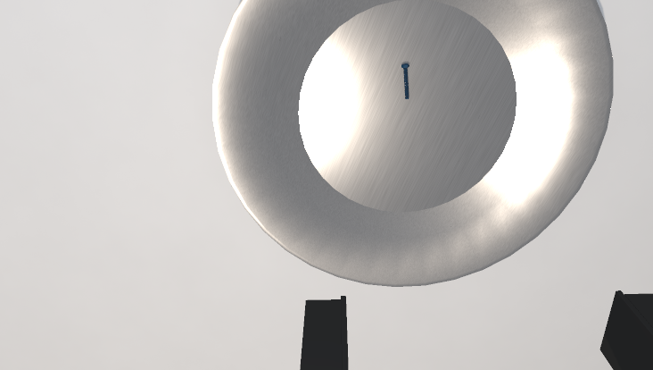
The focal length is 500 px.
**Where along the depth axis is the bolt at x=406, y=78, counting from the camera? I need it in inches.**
about 13.4 in

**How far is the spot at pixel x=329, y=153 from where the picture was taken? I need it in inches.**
about 14.5 in

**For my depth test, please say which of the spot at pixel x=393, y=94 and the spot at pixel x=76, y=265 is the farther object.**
the spot at pixel x=76, y=265

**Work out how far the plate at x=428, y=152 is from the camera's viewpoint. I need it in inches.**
about 14.4 in

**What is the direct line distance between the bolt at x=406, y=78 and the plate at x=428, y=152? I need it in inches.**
about 2.3 in

